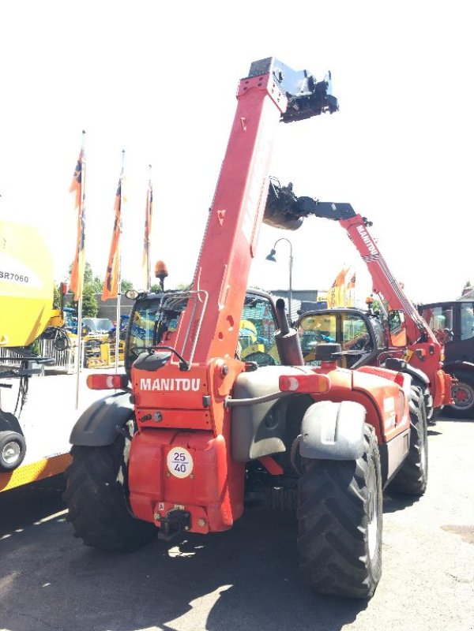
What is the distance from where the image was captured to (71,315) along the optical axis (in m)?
25.1

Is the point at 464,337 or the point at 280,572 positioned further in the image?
the point at 464,337

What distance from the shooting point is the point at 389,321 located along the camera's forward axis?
34.0 ft

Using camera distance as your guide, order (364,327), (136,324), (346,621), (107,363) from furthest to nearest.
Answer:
(107,363) > (364,327) > (136,324) > (346,621)

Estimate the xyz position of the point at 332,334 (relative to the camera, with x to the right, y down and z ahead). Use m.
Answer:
(1.61, 0.33, 9.09)

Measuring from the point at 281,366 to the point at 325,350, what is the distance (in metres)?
0.52

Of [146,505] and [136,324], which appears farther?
[136,324]

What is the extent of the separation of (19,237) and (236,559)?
3.32 metres

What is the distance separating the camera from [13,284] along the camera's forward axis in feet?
15.5

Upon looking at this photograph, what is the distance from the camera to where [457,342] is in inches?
462

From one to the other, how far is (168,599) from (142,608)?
0.61 ft

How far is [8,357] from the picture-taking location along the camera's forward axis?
479 centimetres

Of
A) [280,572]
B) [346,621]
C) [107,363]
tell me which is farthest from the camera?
[107,363]

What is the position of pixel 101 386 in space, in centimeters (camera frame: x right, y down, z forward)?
(-102, 54, 403)

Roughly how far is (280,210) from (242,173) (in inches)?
50.7

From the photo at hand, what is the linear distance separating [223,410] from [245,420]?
175mm

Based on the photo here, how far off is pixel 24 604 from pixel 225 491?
4.83ft

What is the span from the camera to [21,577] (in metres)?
3.80

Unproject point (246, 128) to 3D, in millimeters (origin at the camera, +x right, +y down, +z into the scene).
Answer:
(70, -1449, 4168)

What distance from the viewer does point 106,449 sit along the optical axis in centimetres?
404

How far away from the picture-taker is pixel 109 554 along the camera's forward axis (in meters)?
4.14

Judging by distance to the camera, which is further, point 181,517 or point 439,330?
point 439,330

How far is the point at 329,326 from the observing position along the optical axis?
9086mm
